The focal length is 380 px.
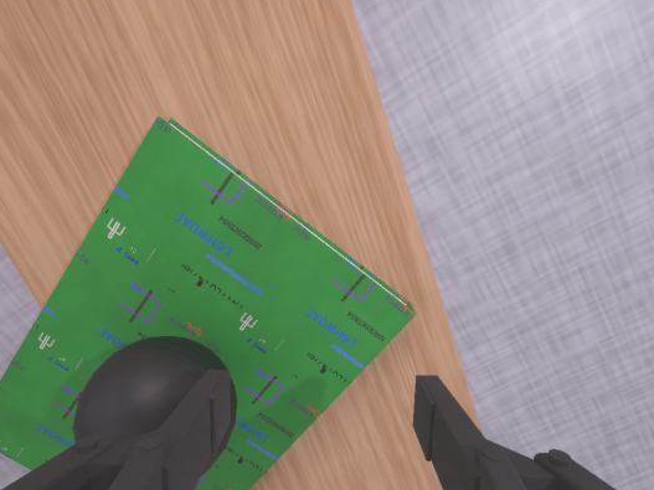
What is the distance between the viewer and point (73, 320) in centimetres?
19.3

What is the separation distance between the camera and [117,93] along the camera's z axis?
18.0cm

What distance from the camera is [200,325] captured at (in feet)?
0.631

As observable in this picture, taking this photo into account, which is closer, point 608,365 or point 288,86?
point 288,86

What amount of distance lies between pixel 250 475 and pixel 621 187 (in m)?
0.247

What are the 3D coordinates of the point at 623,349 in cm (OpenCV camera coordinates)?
(15.9, 5.6, 20.6)

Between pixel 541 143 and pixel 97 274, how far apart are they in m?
0.223

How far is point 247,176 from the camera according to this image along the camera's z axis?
0.616 ft

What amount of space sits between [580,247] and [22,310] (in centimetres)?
30.0

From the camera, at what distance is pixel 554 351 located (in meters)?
0.207

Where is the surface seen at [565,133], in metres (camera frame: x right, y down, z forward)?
(0.109, -0.051, 0.180)

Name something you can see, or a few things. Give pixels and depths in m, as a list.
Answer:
- book (211, 292): 0.188 m
- ball (145, 390): 0.140 m

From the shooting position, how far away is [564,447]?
0.729ft

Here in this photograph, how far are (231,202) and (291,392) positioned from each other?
0.105 m

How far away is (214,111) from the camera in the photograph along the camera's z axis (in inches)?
7.11

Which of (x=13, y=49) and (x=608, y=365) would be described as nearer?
(x=13, y=49)

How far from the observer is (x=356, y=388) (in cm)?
21.6
